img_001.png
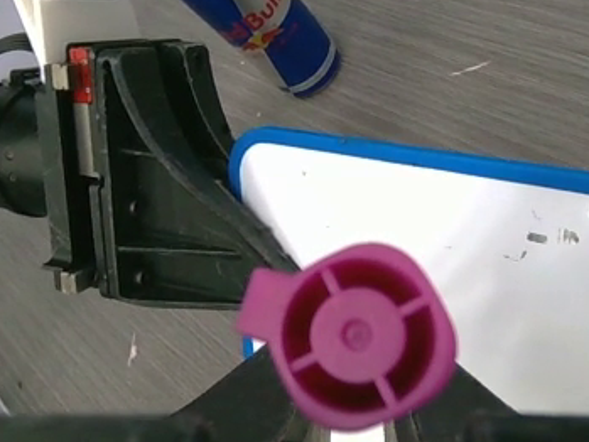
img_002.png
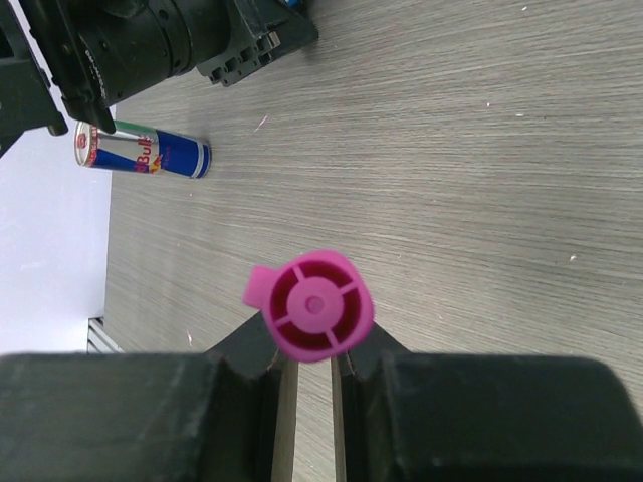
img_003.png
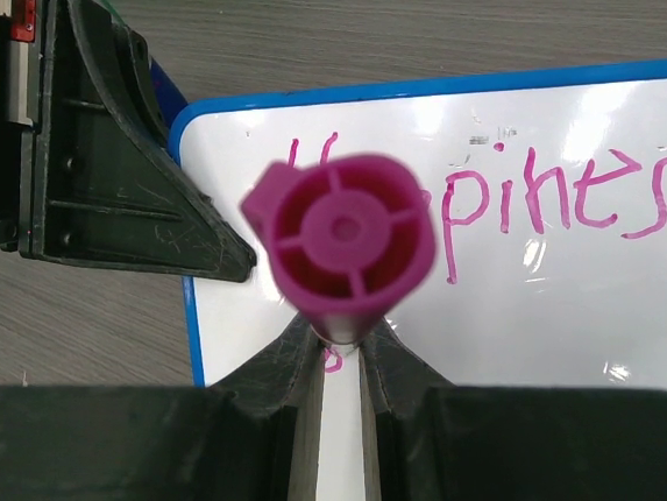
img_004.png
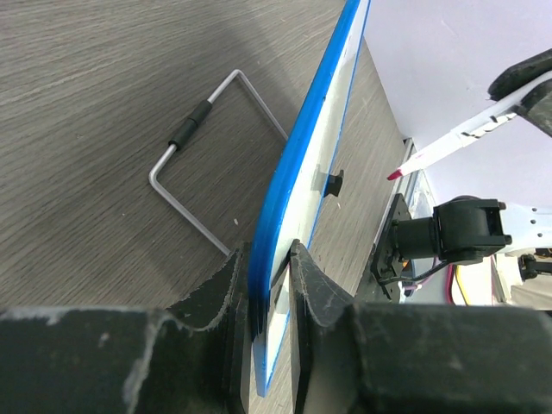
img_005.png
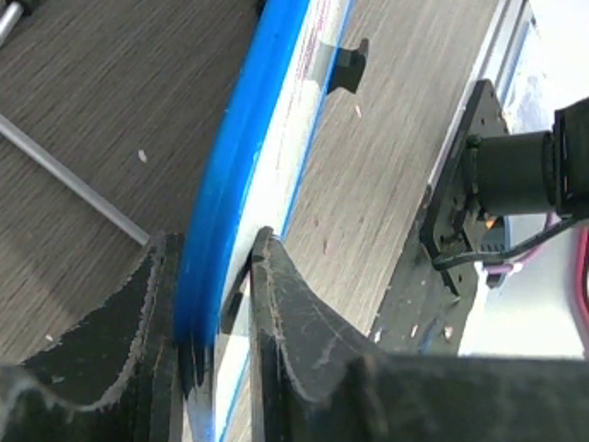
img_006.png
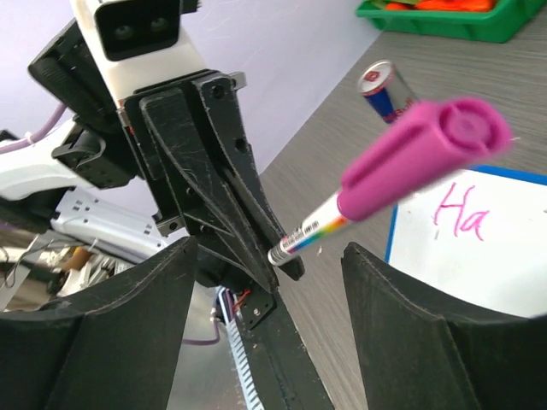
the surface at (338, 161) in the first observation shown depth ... 24 centimetres
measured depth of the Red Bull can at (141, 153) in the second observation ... 41 centimetres
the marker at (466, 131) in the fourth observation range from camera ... 15 centimetres
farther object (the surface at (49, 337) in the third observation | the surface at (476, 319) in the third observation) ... the surface at (49, 337) in the third observation
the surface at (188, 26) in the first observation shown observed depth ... 56 centimetres
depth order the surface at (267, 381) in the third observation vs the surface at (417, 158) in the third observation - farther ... the surface at (417, 158) in the third observation
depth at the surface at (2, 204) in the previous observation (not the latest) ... 21 centimetres
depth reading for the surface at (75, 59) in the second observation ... 21 centimetres
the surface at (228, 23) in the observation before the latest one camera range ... 32 centimetres
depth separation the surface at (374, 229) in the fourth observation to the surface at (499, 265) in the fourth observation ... 83 centimetres
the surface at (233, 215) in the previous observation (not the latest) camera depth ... 10 centimetres
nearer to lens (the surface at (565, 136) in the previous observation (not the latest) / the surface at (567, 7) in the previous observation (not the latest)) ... the surface at (565, 136) in the previous observation (not the latest)
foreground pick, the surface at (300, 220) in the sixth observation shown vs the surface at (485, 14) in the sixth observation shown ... the surface at (485, 14) in the sixth observation shown
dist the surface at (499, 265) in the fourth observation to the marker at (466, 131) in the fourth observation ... 146 centimetres
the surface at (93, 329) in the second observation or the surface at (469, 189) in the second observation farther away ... the surface at (93, 329) in the second observation
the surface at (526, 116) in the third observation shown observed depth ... 16 centimetres
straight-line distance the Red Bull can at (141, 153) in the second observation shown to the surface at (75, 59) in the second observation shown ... 21 centimetres
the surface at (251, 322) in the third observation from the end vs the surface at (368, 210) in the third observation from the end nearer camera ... the surface at (251, 322) in the third observation from the end
